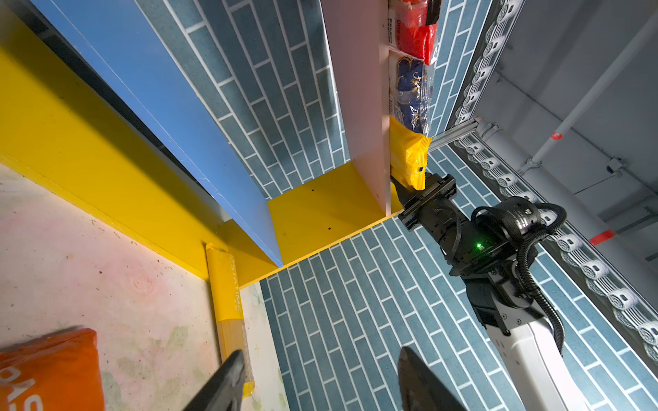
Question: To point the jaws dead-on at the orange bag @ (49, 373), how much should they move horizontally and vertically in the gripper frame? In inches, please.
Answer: 7.7 in to the left, 3.0 in down

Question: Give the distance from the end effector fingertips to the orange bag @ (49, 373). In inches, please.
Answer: 8.5 in

